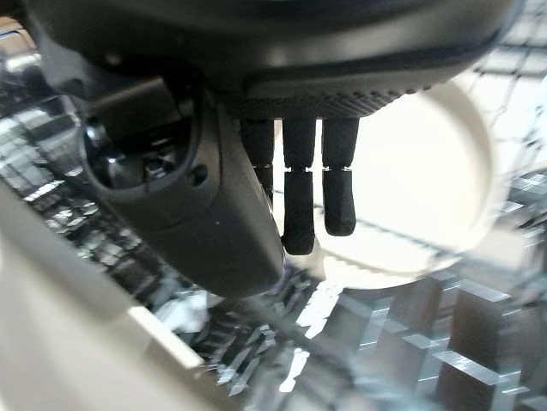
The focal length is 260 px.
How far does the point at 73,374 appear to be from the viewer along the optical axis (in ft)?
0.406

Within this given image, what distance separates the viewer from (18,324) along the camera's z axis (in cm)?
11.5

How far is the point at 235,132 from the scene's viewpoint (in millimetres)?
63

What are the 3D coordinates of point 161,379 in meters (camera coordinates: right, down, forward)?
(-0.060, 0.093, 0.138)

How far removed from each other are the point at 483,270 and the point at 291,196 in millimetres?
177

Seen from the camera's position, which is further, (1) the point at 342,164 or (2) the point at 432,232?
(2) the point at 432,232

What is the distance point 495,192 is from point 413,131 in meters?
0.079

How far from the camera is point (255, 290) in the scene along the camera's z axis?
9.4cm

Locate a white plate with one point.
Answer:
[428,197]

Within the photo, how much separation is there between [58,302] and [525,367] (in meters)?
0.273

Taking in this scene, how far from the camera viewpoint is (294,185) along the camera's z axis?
0.133 meters

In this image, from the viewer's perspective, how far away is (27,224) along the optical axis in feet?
0.441

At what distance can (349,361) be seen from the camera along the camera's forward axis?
7.02 inches

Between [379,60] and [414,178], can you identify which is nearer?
[379,60]

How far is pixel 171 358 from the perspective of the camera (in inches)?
5.72

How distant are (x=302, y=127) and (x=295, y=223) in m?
0.046

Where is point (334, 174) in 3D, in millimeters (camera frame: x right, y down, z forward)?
(31, -16, 133)

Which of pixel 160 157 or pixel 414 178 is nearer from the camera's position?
pixel 160 157
